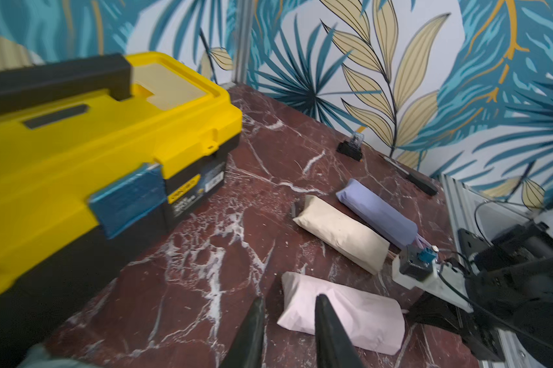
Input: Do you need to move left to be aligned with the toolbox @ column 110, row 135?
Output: Yes
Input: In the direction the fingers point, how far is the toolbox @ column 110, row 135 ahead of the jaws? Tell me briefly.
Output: 13.2 centimetres.
